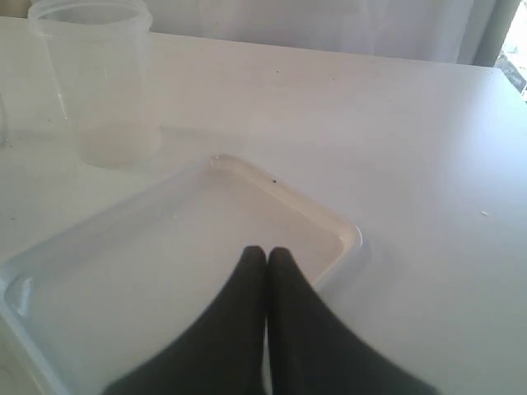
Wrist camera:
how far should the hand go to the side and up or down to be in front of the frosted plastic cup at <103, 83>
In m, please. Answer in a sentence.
Lining up the fingers on the frosted plastic cup at <103, 83> means moving them 0.126 m to the left and 0.033 m up.
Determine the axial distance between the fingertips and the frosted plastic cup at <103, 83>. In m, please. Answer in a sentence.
The along-axis distance from the fingertips to the frosted plastic cup at <103, 83> works out to 0.233 m.
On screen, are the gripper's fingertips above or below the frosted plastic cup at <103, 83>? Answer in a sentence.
The gripper's fingertips appear below the frosted plastic cup at <103, 83> in the 2D image.
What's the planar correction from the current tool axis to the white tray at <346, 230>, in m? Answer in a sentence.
To center the white tray at <346, 230> on the tool axis, the gripper moves 0.067 m to the right and 0.076 m down.
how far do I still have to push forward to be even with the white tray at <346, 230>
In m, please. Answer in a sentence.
In the pointing direction, the distance still to close between the jaws and the white tray at <346, 230> is 0.186 m.
